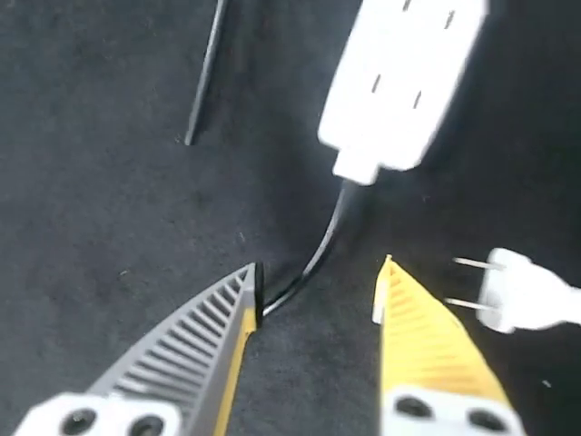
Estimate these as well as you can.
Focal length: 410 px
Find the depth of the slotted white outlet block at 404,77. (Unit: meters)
0.112 m.

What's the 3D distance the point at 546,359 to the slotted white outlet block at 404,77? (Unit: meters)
0.106 m.

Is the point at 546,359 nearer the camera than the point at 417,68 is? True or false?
False.

